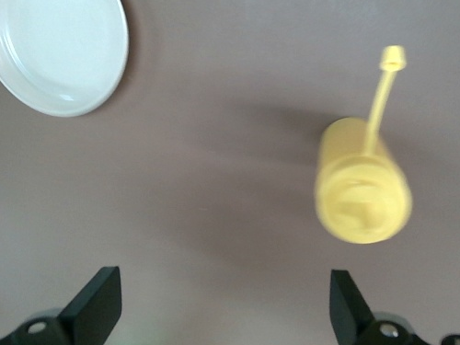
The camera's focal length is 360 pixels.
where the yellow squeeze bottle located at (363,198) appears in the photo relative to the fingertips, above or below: Above.
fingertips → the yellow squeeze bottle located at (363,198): 119 mm.
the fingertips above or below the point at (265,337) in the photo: Above.
